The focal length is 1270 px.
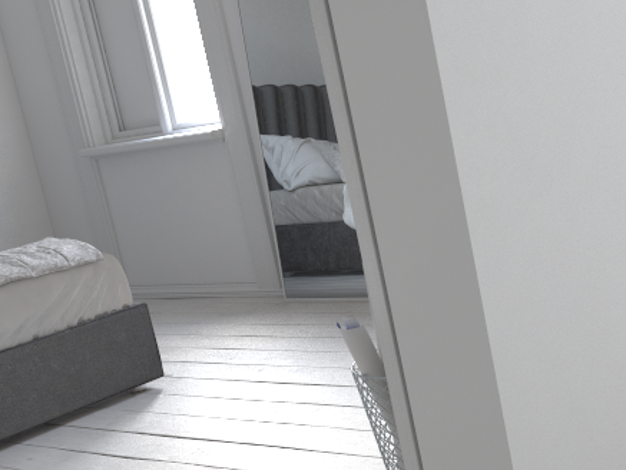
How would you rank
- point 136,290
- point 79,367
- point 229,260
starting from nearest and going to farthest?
point 79,367
point 229,260
point 136,290

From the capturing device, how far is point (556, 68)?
239cm

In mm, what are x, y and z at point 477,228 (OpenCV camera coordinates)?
(288, -12, 2213)

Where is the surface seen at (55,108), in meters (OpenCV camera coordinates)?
(-1.37, -0.67, 7.10)

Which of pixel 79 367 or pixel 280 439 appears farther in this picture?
pixel 79 367

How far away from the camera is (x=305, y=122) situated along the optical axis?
564 cm

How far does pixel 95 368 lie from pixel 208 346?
82 centimetres

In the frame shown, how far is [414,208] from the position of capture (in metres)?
2.28

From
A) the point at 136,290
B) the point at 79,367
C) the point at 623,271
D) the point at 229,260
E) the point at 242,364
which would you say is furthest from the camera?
the point at 136,290

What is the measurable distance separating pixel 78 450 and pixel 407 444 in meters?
1.93

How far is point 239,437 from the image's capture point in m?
3.86

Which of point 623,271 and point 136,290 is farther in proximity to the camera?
point 136,290

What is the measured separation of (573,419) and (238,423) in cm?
181

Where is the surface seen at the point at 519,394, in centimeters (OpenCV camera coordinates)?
(37, 29, 228)

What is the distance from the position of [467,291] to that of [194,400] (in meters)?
2.37

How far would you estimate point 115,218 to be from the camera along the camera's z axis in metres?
6.97

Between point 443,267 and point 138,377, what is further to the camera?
point 138,377

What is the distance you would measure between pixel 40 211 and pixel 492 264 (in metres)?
5.45

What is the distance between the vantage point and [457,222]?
2.21m

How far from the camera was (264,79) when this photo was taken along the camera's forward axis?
228 inches

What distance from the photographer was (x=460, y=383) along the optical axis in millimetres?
2299

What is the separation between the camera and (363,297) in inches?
219

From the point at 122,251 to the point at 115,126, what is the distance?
66cm
